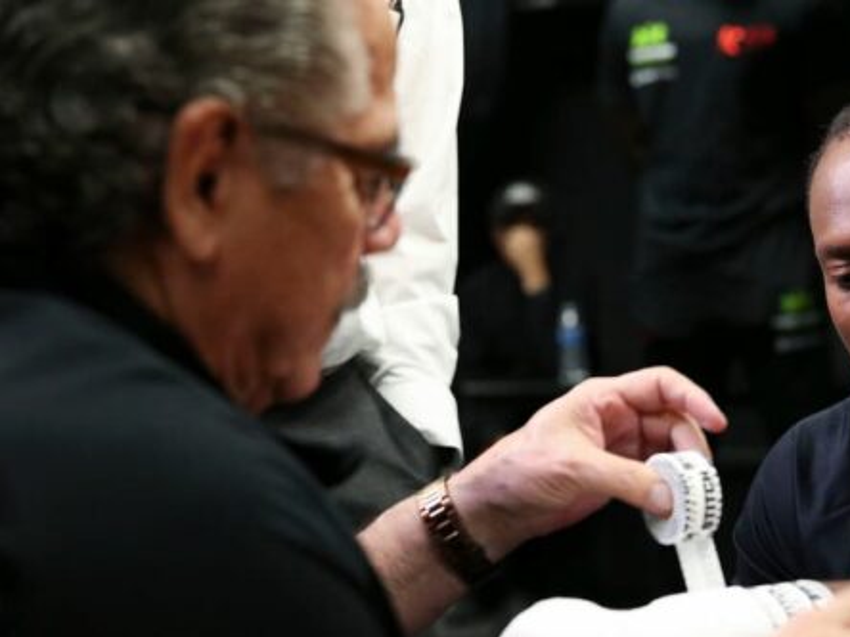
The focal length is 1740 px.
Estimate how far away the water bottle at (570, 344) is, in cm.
499.6
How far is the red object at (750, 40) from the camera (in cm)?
377.3
